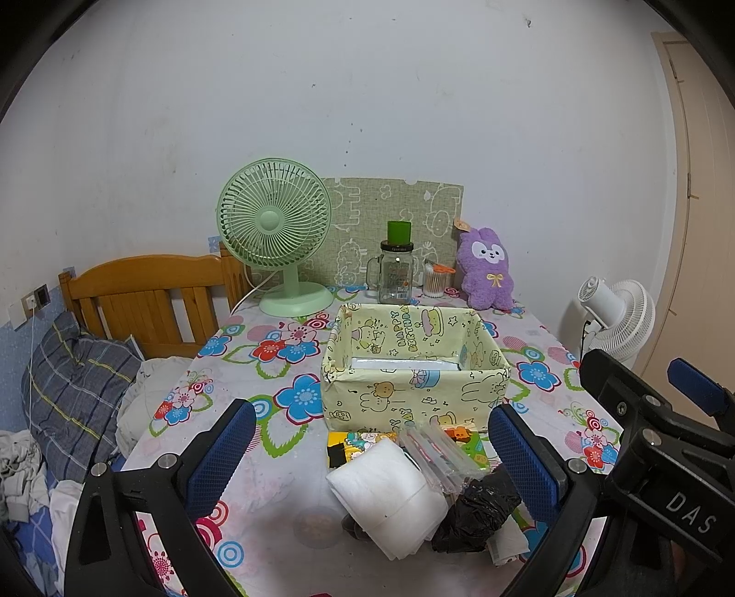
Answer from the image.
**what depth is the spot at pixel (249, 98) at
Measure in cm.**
Approximately 50.5 centimetres.

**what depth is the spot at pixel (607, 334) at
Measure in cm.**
Approximately 63.7 centimetres.

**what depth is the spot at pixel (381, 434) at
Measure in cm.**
Approximately 28.5 centimetres.

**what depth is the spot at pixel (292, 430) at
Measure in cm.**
Approximately 31.4 centimetres.

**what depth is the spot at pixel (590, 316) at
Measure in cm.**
Approximately 67.5 centimetres.

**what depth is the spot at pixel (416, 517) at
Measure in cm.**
Approximately 17.8 centimetres.

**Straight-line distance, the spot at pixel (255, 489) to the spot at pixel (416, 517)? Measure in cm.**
They're about 16.5 centimetres apart.

